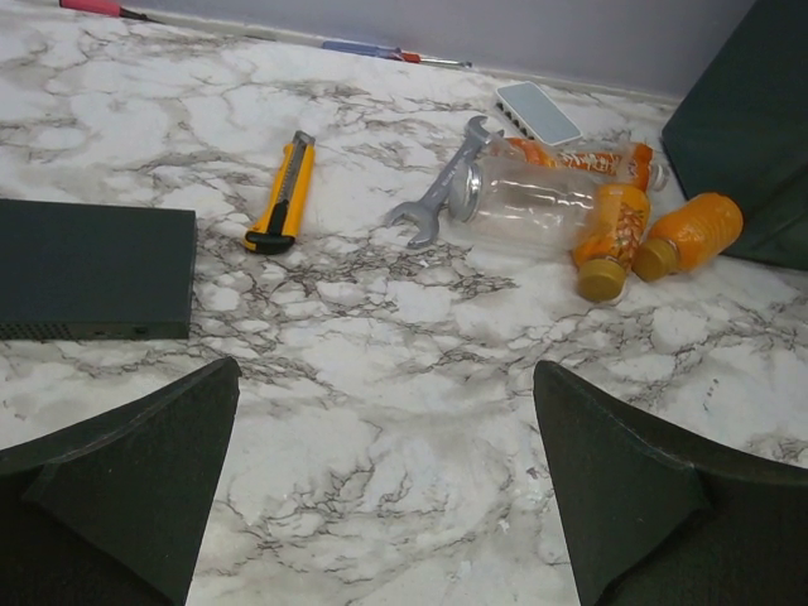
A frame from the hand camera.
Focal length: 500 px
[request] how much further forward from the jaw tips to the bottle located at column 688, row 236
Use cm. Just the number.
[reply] 28.3
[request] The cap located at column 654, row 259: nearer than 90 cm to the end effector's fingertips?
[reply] Yes.
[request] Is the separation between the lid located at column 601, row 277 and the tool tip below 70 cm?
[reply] Yes.
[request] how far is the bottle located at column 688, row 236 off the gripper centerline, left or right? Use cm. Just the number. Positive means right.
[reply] 28.3
